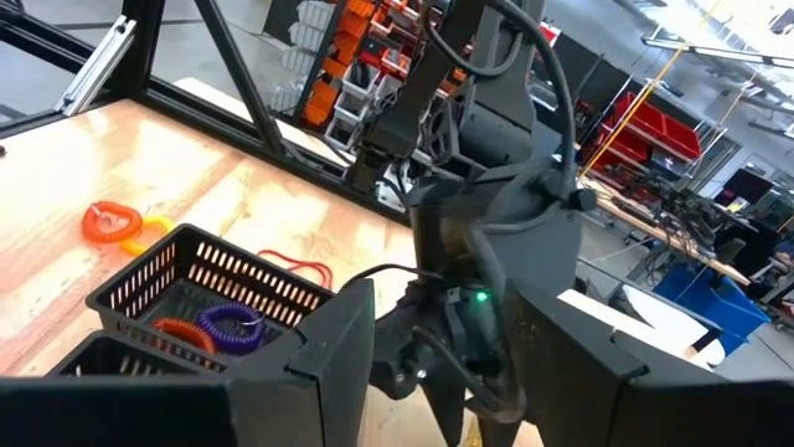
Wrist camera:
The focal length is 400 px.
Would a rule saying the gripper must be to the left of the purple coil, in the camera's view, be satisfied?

no

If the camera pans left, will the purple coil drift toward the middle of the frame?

yes

